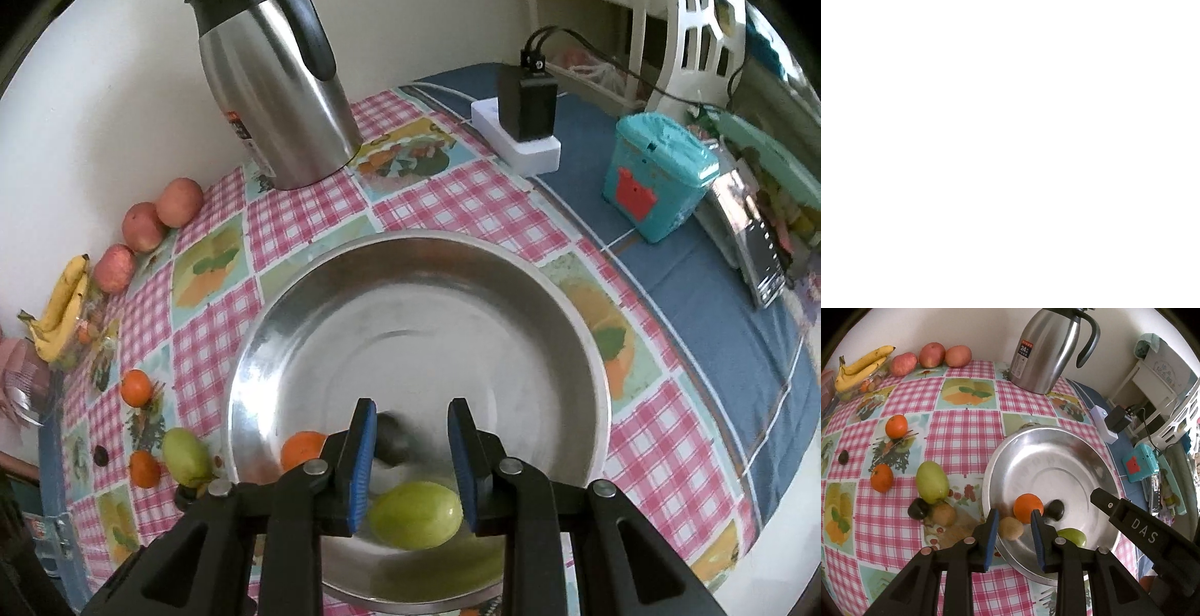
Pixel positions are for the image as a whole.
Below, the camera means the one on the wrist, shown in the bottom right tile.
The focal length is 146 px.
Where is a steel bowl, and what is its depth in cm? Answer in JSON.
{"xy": [1058, 431], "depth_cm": 22.5}
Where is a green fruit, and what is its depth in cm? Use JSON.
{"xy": [1074, 536], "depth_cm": 15.7}
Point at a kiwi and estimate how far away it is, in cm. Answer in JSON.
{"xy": [1010, 528], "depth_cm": 14.7}
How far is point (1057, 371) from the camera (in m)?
0.264
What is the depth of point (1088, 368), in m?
0.387
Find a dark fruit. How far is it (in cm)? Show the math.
Pixel: (1055, 509)
Edges: (1051, 518), (1059, 499)
Span in pixels = sqrt((1059 - 1051)^2 + (518 - 499)^2) = 21 px
Actual span: about 2.7 cm
Depth = focal length * actual span / span in pixels = 146 * 2.7 / 21 = 18.8 cm
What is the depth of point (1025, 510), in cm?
16.1
